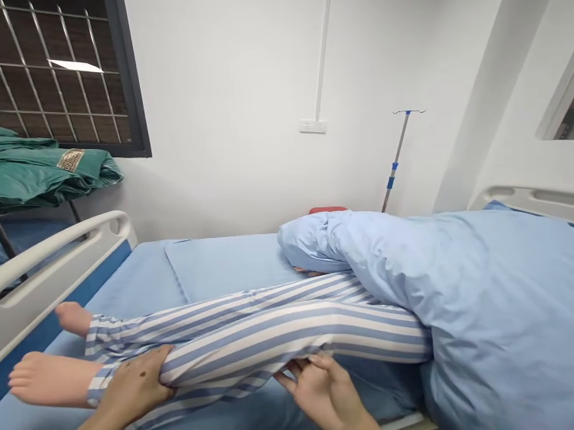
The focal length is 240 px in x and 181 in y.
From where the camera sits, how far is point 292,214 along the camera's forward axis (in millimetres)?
1773

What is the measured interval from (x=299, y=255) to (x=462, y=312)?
1.723 ft

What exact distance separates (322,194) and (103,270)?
1345 millimetres

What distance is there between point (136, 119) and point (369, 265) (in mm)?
1530

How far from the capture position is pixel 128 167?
1.418m

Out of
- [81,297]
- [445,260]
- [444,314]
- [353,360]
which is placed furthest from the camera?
[81,297]

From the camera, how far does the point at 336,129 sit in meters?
1.495

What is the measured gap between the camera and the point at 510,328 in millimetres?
377

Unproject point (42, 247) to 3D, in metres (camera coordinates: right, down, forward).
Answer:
(-0.613, 0.104, 0.623)

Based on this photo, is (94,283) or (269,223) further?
(269,223)

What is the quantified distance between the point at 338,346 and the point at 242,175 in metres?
1.442

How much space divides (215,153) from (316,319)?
1442mm

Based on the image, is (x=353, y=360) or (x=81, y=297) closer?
(x=353, y=360)

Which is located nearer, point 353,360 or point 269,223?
point 353,360

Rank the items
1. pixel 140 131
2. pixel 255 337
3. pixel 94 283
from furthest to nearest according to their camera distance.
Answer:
1. pixel 140 131
2. pixel 94 283
3. pixel 255 337

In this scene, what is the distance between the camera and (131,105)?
1262 mm

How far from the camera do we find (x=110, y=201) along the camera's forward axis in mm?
1474

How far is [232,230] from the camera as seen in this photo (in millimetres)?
1813

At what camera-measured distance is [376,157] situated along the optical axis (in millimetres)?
1574

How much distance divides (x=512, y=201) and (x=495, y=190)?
0.195 meters

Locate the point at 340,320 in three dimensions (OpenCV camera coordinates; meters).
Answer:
(0.087, 0.220, 0.395)

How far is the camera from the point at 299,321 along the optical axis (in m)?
0.382

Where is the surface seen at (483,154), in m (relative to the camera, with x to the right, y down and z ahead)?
(1.198, -0.486, 1.386)
